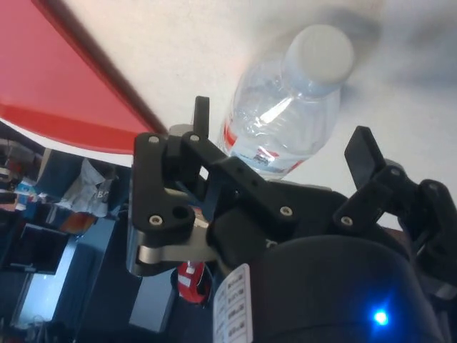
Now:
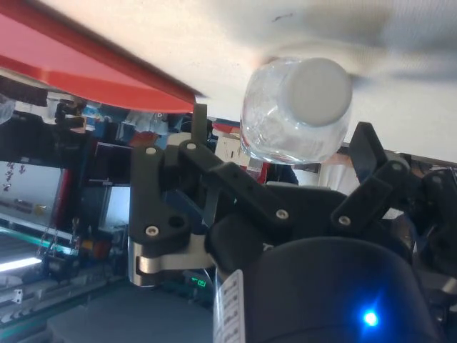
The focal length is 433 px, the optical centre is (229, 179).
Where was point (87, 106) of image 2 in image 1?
[22, 182]
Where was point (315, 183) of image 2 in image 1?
hidden
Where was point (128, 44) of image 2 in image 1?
[115, 49]
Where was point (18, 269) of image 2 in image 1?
out of view
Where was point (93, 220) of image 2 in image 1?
[6, 312]
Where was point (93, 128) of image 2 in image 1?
[23, 207]
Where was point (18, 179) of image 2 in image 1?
out of view
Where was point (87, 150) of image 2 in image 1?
[13, 231]
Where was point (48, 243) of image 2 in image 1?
out of view
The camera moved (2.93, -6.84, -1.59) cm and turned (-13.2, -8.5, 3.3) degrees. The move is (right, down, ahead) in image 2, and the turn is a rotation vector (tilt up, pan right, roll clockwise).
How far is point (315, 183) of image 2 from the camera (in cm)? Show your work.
Match in image 1: hidden, so can't triangulate
Estimated depth: about 196.3 cm
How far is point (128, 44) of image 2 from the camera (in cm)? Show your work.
Match in image 1: (115, 49)
Lens distortion: small
Without the rotation = (115, 49) rotated by (13.2, 8.5, -3.3) degrees = (163, -58)
Shift in y = -58 - 44 = -102 px
Pixels from centre = -58 - 179 = -237 px
Depth = (focal length * move down - pixels from centre * move ahead) / shift = (433 * (-6.84) - (-237) * (-1.59)) / (-102) = (-2961.72 - 376.83) / (-102) = -3338.55 / (-102) = 32.7 cm
